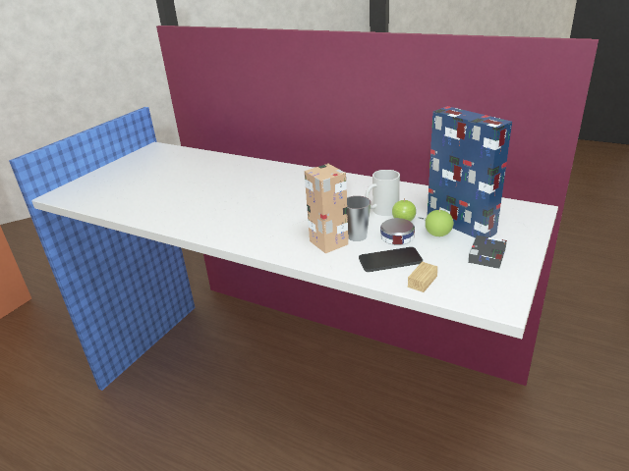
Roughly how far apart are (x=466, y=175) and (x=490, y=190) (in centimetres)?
7.2

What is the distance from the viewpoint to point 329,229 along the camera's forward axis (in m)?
1.233

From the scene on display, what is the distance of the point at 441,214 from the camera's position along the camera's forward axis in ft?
4.147

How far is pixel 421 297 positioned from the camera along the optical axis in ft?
3.571

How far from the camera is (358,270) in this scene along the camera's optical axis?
46.89 inches

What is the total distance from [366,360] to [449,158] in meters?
1.111

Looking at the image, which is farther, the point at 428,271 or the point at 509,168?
the point at 509,168

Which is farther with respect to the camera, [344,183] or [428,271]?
[344,183]

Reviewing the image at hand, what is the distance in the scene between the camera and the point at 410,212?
1.330 metres

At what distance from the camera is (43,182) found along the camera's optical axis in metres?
1.661

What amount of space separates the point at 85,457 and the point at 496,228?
156.5 centimetres

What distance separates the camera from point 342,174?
118.5 cm

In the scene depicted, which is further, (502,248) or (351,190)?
(351,190)

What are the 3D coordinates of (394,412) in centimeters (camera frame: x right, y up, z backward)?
(29.4, -64.6, -186.8)

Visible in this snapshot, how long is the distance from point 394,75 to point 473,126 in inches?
20.41

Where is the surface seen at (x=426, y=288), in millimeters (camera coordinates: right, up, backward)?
(243, -116, -1108)

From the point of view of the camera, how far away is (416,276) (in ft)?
3.641

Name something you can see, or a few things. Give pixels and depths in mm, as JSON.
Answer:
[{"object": "can", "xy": [397, 232], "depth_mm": 1260}, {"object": "cup", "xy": [358, 217], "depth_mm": 1255}, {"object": "block", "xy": [423, 277], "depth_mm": 1105}, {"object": "box", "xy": [326, 207], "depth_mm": 1201}]
